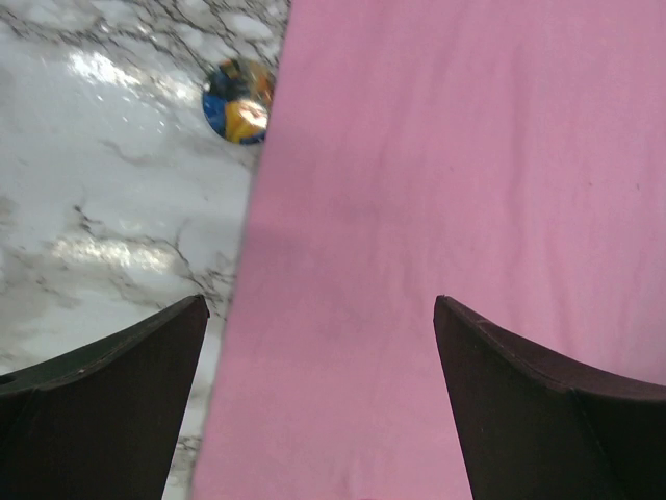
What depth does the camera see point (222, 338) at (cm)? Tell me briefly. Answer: Point (222, 338) sits 26.0 centimeters from the camera.
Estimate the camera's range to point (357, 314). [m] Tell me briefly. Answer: The range from the camera to point (357, 314) is 0.279 meters.
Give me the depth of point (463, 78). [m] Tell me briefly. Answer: Point (463, 78) lies at roughly 0.250 meters from the camera.
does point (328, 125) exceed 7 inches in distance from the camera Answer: yes
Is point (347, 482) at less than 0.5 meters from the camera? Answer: yes
